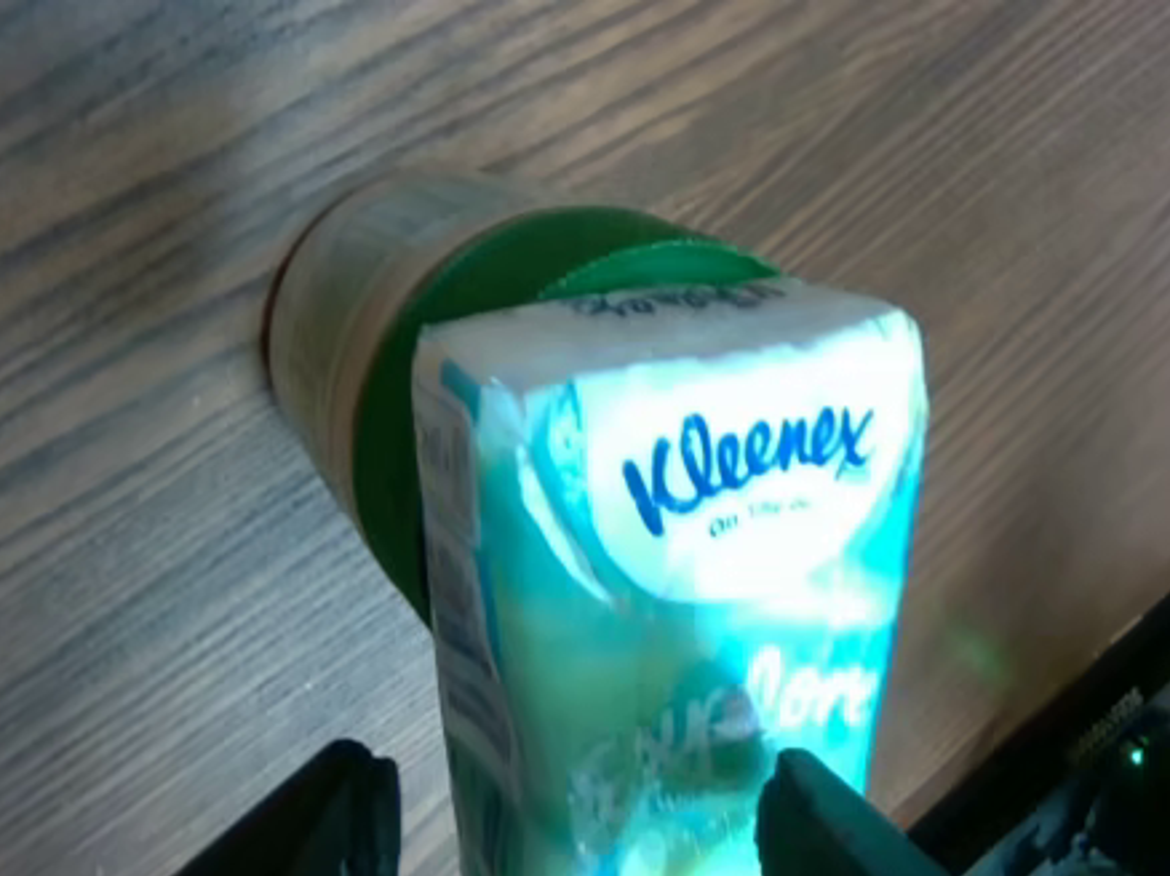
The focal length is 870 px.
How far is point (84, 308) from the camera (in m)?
0.15
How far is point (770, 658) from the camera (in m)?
0.09
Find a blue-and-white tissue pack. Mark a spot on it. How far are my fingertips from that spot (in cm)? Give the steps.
Where the fingertips would meet: pixel (559, 789), depth ~ 9.5 cm
Blue-and-white tissue pack: pixel (669, 431), depth ~ 7.8 cm
Forward = object depth - fingertip depth = 7.8 - 9.5 = -1.7 cm
Right of the fingertips ~ 1.0 cm
Down from the fingertips ~ -3.8 cm
Total distance = sqrt(forward**2 + right**2 + down**2) = sqrt((-1.7)**2 + 1.0**2 + (-3.8)**2) = 4.3 cm
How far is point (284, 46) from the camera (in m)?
0.15
